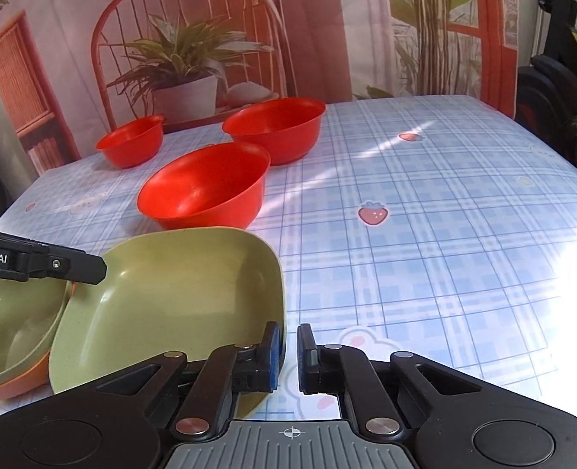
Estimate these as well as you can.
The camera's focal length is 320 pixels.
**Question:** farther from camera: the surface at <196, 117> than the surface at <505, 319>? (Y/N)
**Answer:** Y

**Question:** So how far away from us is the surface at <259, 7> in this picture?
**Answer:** 48.9 cm

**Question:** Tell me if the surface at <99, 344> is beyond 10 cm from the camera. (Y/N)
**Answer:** Y

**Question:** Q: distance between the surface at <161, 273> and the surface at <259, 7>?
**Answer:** 53.2 cm

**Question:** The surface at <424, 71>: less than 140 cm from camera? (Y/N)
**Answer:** Y

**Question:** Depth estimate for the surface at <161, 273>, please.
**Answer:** 20.1 cm

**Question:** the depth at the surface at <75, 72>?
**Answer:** 53.8 cm

